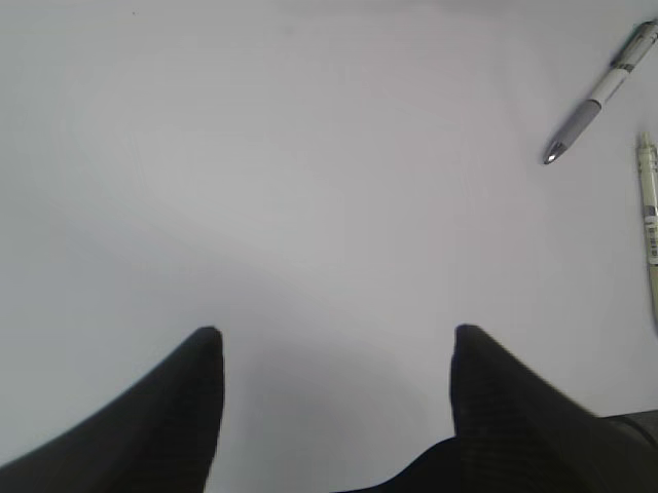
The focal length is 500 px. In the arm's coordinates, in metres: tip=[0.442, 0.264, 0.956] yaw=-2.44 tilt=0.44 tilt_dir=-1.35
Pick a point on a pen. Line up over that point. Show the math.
Pen: pixel (643, 38)
Spot straight below the gripper: (268, 289)
Offset right in the image: about 0.252 m
Offset up in the image: about 0.169 m
Image right, in the arm's axes = (cos(yaw), sin(yaw)) = (cos(-2.44), sin(-2.44)) = (-0.764, -0.645)
Image up, in the arm's axes = (-sin(yaw), cos(yaw)) = (0.645, -0.764)
Move = offset right * image right + offset up * image up = 0.252 * (-0.764, -0.645) + 0.169 * (0.645, -0.764) = (-0.084, -0.292) m
Goal = tip + move = (0.442, 0.264) + (-0.084, -0.292) = (0.358, -0.028) m
Length of the move = sqrt((-0.084)^2 + (-0.292)^2) = 0.304 m
Already lined up (within 0.02 m)? 0.304 >= 0.02, so no
